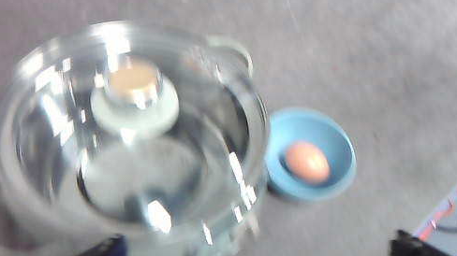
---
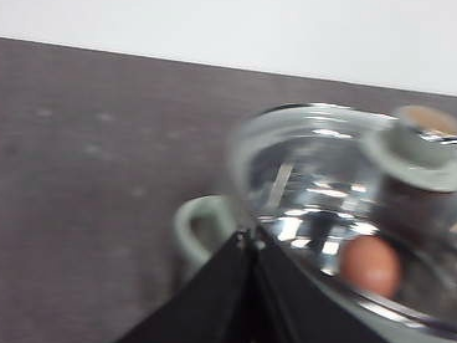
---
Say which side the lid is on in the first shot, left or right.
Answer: left
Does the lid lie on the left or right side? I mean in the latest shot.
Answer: right
